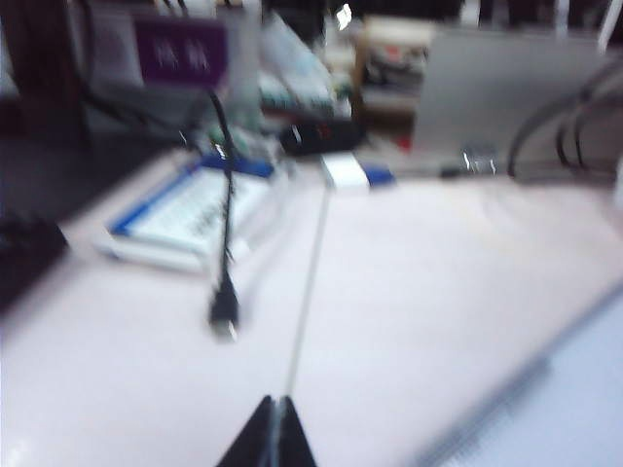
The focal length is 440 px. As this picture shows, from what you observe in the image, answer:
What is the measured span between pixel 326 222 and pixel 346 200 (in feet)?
0.169

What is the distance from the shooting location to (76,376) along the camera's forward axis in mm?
269

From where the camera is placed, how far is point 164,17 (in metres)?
0.505

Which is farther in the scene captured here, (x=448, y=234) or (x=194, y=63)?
(x=194, y=63)

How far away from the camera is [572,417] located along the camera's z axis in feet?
0.861

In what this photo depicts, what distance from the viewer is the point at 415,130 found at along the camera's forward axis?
56.0 centimetres

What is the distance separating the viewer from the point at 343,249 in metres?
0.398

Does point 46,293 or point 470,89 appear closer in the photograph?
point 46,293

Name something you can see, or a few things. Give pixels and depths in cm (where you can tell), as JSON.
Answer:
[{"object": "bag", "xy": [545, 408], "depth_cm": 26.7}, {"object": "loose cable plug", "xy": [226, 321]}]

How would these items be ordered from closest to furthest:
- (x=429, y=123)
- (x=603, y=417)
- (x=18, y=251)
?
(x=603, y=417) < (x=18, y=251) < (x=429, y=123)

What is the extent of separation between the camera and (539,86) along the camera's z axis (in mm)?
510

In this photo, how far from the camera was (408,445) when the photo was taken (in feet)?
0.794

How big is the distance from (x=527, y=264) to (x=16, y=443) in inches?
15.35

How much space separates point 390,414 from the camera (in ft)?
0.843

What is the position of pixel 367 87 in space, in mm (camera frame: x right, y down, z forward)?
(64, -198, 594)

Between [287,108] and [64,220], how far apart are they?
30.0 cm

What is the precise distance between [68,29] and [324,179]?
0.316m

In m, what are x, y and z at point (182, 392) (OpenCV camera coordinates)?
(-0.081, 0.094, 0.263)
